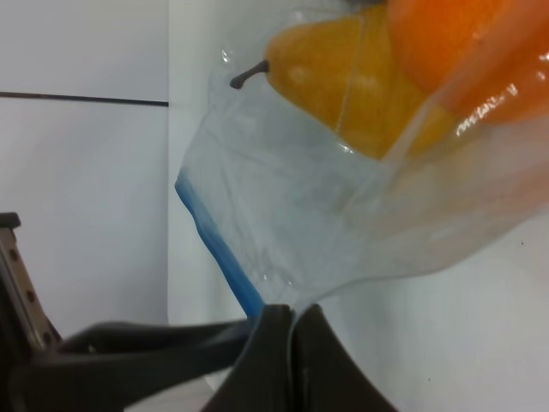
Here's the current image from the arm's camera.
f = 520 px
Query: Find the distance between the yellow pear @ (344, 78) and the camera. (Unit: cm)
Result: I'd say 22.6 centimeters.
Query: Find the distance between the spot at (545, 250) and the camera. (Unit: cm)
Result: I'd say 20.9 centimeters.
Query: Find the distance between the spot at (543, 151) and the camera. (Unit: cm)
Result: I'd say 21.0 centimeters.
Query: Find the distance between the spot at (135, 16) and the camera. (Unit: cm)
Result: I'd say 68.0 centimeters.
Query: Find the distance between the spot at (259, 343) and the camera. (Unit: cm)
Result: I'd say 9.6 centimeters.
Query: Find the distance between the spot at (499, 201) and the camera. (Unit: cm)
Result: I'd say 23.2 centimeters.
